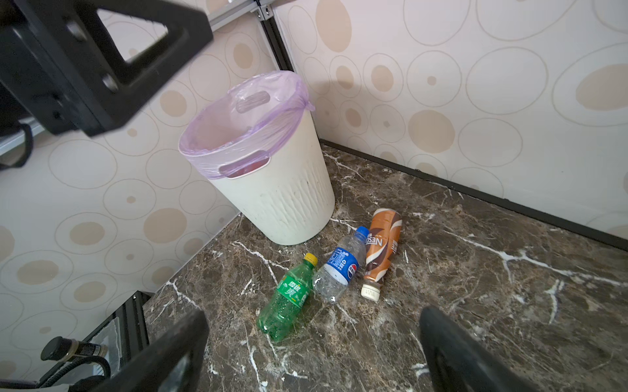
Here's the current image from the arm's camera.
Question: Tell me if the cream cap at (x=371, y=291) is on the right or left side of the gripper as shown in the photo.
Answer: right

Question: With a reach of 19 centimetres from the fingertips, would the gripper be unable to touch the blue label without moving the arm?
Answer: Yep

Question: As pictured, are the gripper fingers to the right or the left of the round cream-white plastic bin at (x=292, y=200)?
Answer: right

